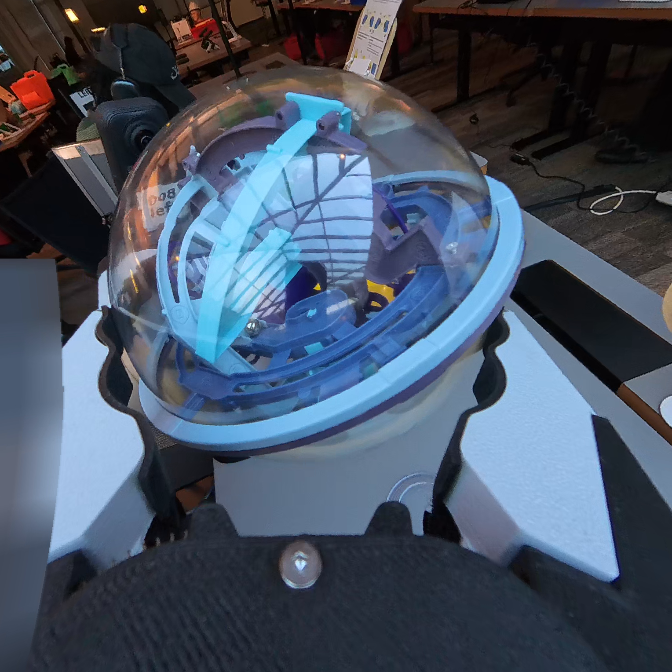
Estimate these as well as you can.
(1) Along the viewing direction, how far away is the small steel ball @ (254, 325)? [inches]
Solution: Roughly 4.0 inches from the viewpoint.
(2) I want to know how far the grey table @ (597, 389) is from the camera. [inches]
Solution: 20.8 inches, roughly.
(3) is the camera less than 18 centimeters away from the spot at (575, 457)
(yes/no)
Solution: Yes
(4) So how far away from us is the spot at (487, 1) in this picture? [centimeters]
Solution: 204.3 centimeters.
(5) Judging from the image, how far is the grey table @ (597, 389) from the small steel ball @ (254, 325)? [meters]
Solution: approx 0.577 meters
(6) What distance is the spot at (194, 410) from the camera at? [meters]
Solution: 0.105 meters from the camera.
